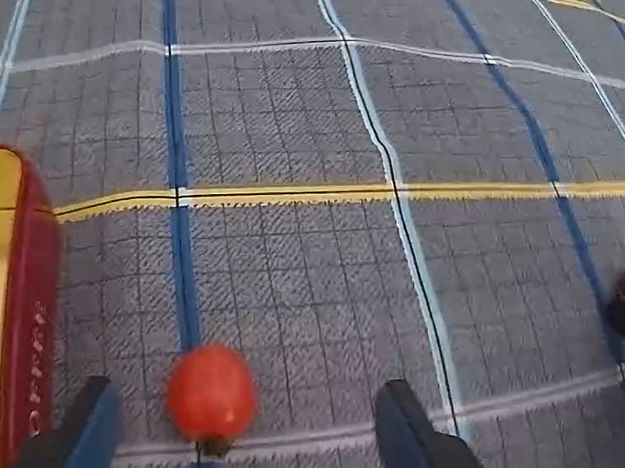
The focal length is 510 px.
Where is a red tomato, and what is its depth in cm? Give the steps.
Location: (209, 389)
Endpoints: (180, 430), (243, 357)
Size in the image = sqrt((243 - 180)^2 + (430 - 357)^2) = 96 px
True size ≈ 3.3 cm
Depth = focal length * true size / size in the image = 510 * 3.3 / 96 = 17.5 cm
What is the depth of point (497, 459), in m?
0.179
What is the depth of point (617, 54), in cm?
33.0
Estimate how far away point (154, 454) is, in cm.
17.1
